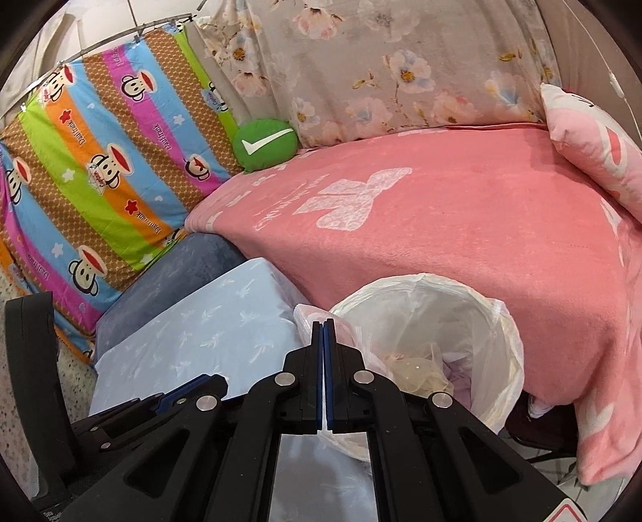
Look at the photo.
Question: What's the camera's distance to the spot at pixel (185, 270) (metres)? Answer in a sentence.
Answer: Measured from the camera, the spot at pixel (185, 270) is 0.797 metres away.

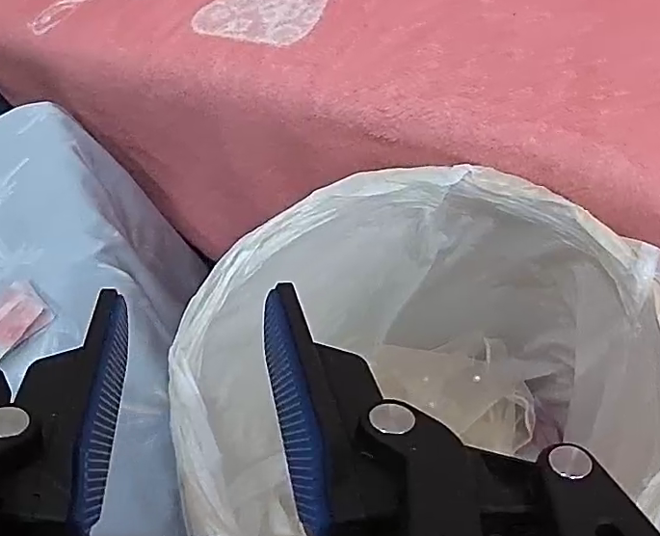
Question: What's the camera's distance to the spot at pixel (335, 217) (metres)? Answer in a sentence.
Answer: Measured from the camera, the spot at pixel (335, 217) is 0.335 metres away.

